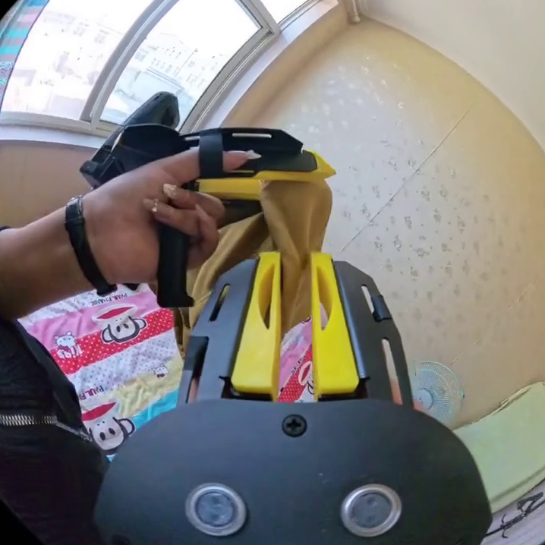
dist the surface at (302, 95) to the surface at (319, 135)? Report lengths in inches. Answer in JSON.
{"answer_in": 17.3}
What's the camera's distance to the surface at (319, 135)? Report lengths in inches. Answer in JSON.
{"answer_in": 55.6}
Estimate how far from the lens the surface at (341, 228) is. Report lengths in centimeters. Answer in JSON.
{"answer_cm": 147.0}
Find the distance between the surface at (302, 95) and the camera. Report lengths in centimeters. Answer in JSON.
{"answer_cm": 139.2}
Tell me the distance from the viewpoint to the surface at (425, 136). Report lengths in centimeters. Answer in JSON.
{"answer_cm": 107.3}
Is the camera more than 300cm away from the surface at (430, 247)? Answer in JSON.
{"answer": false}
